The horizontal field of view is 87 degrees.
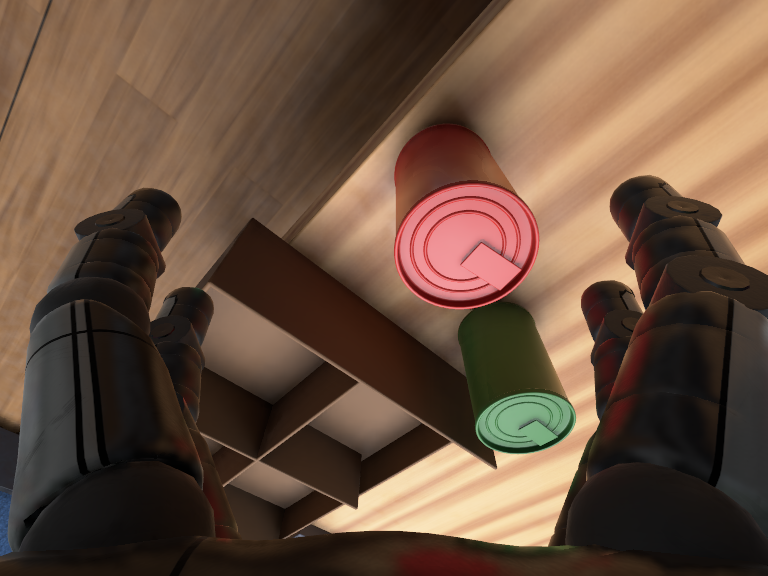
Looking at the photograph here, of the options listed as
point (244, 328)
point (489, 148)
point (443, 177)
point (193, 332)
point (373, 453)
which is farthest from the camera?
point (373, 453)

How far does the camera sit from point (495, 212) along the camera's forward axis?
0.167 m

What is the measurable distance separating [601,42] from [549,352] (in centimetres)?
22.4

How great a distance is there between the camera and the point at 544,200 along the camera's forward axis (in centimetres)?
26.4

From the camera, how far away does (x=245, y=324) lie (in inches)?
12.76

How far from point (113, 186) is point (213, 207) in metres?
0.252

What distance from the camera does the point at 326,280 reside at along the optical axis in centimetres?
29.1

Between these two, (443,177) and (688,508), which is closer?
(688,508)

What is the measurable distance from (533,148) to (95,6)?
1.018 meters

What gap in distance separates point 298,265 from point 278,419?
0.491ft

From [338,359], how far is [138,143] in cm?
100.7

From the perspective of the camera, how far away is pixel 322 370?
33.8 cm

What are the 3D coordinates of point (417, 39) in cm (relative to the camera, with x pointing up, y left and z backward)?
(51.9, -7.0, -84.6)

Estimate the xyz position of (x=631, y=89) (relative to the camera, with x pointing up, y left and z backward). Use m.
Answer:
(0.111, -0.138, -0.226)

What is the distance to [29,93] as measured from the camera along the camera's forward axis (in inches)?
36.27

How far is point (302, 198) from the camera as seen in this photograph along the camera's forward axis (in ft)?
3.444

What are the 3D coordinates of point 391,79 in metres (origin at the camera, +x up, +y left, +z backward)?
(0.458, -0.016, -0.889)

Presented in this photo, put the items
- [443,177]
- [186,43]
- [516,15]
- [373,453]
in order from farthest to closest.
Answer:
[186,43] → [373,453] → [516,15] → [443,177]

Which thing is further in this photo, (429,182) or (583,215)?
(583,215)

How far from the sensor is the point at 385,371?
0.895 feet

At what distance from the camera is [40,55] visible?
0.877 m

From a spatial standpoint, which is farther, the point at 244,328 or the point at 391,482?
the point at 391,482

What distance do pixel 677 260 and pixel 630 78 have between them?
7.87 inches
